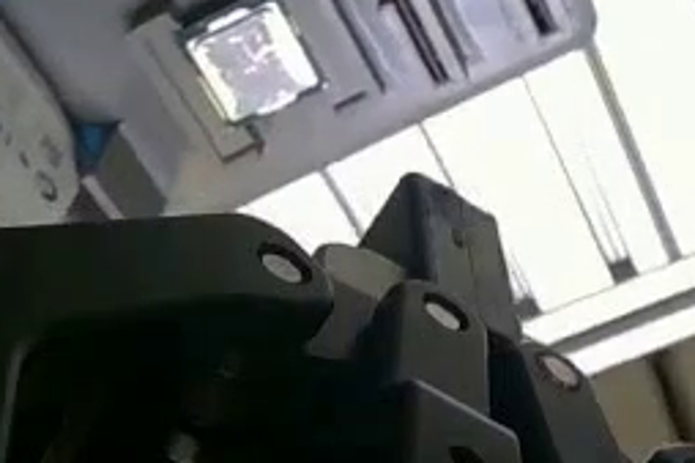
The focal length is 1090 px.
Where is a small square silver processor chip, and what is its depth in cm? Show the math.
Pixel: (250, 58)
Opposite edges: (226, 13), (277, 110)
Span in pixels = sqrt((277 - 226)**2 + (110 - 13)**2) = 110 px
Actual span ~ 3.5 cm
Distance from the camera = focal length * actual span / span in pixels = 1090 * 3.5 / 110 = 34.7 cm
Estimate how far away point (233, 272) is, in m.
0.105
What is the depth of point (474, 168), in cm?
38.8
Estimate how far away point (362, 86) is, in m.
0.353
